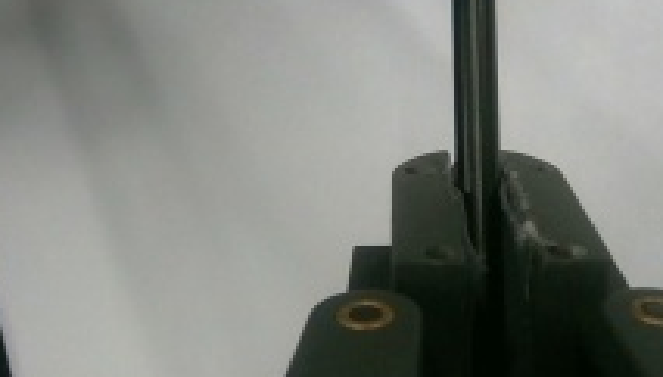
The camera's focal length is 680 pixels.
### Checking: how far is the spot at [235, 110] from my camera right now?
22.0 cm

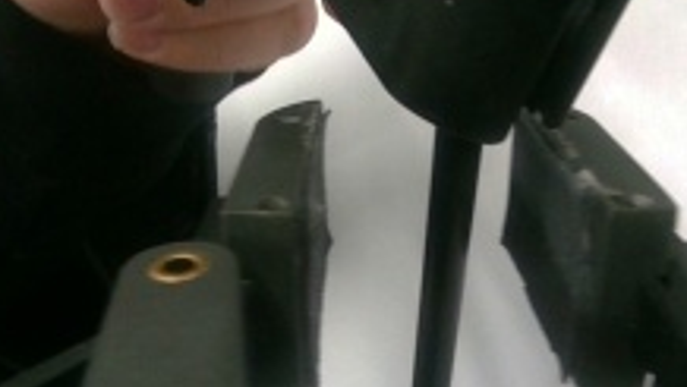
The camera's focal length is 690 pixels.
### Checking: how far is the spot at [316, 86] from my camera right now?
34.4 cm

